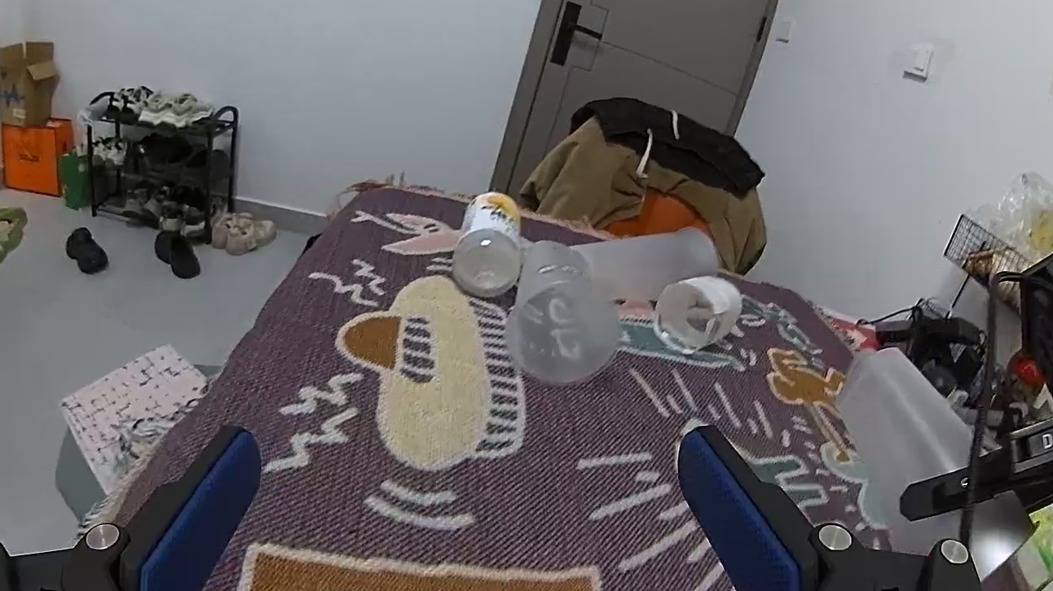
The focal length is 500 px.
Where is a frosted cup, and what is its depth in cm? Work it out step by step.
Position in the image: (564, 326)
Edges: (515, 303), (620, 329)
Span in pixels = √((620 - 515)² + (329 - 303)²) = 108 px
Physical span ≈ 8.1 cm
Distance from the camera = focal length · physical span / span in pixels = 500 · 8.1 / 108 = 37.5 cm
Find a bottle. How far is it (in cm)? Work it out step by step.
Position in the image: (486, 256)
Edges: (456, 245), (520, 245)
Span in pixels = 520 - 456 = 64 px
Physical span ≈ 5.8 cm
Distance from the camera = focal length · physical span / span in pixels = 500 · 5.8 / 64 = 45.3 cm
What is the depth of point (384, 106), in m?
1.747
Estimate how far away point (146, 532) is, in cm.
6.5
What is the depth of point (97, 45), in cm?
153.5
